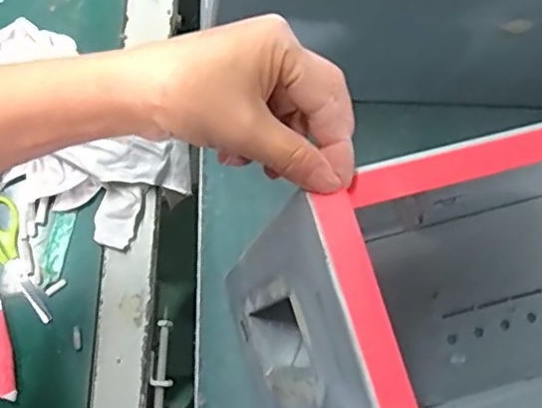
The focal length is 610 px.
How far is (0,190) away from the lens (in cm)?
55.7

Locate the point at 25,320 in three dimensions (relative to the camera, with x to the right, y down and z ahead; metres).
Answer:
(-0.228, 0.109, 0.531)

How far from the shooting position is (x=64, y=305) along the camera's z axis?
21.21 inches

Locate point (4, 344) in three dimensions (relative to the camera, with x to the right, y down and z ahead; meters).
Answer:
(-0.241, 0.127, 0.513)

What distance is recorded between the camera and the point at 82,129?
25.7 centimetres

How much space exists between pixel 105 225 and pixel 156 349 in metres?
0.13

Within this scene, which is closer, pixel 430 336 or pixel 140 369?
pixel 140 369

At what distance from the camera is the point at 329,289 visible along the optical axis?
287 millimetres

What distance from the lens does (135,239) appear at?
0.56 m

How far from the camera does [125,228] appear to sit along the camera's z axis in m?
0.56

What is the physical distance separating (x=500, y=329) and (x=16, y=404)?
18.24 inches

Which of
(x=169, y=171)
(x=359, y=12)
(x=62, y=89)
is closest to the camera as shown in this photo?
(x=62, y=89)

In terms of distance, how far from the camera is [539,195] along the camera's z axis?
2.175ft

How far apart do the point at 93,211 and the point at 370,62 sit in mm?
299

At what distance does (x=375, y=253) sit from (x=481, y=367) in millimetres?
145

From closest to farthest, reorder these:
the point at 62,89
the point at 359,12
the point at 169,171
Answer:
the point at 62,89 → the point at 359,12 → the point at 169,171

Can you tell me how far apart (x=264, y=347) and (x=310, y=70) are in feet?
0.96

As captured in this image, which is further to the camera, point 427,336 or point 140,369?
point 427,336

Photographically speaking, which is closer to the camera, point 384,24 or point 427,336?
point 384,24

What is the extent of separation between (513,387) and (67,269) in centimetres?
43.5

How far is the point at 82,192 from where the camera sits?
56.9 cm

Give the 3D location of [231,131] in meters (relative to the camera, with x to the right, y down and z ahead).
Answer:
(-0.017, -0.030, 0.251)

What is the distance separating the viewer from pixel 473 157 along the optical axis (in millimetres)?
308
